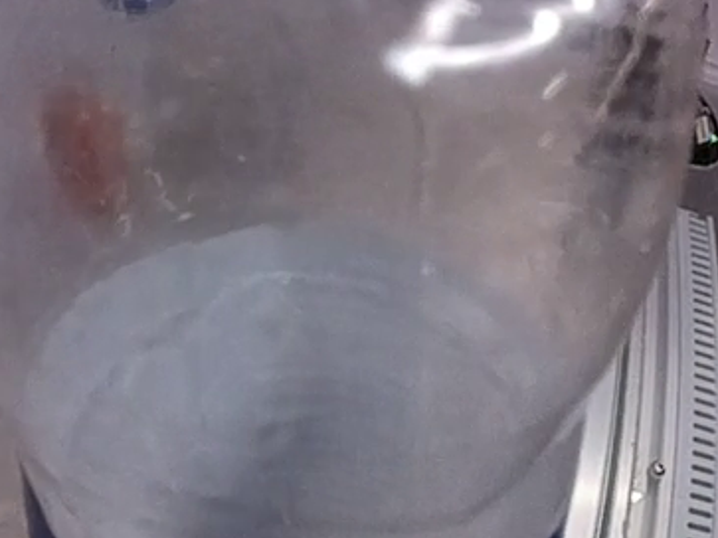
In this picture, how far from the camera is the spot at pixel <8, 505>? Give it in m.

0.345 m

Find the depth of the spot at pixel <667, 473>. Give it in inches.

16.1 in

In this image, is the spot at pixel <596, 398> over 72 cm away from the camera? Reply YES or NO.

NO

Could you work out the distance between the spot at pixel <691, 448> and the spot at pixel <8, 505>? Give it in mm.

423 mm

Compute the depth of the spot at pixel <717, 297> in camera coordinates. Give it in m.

0.524 m

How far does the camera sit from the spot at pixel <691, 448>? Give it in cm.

42.5 cm

